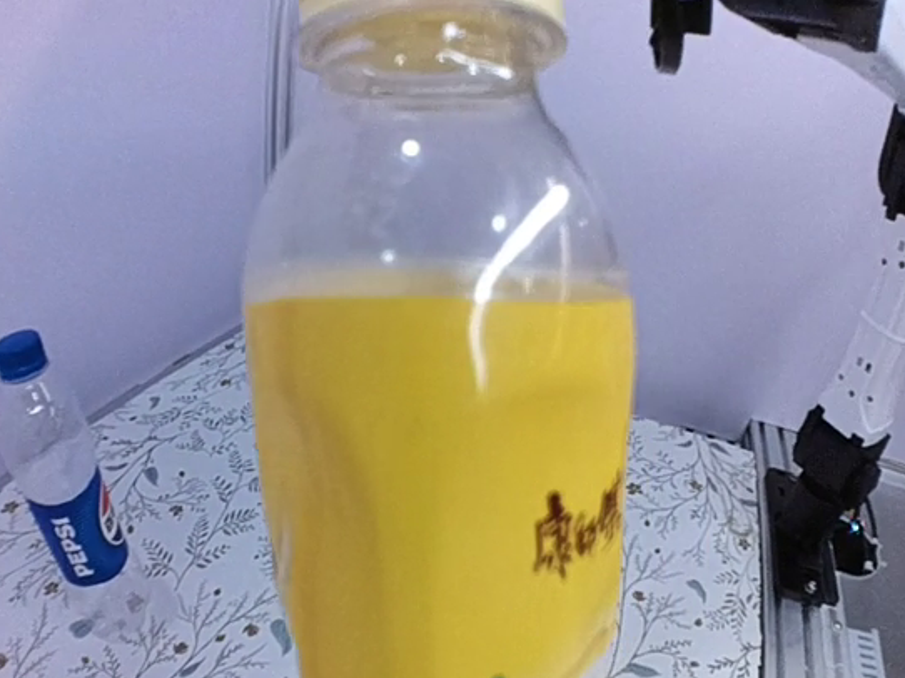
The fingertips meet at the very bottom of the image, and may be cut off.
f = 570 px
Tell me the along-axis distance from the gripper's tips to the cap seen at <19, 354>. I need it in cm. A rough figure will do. Approximately 16 centimeters.
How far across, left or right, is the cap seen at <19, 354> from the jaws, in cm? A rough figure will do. Approximately 23 centimeters to the left.
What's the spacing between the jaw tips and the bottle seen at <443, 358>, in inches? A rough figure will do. approx 3 inches
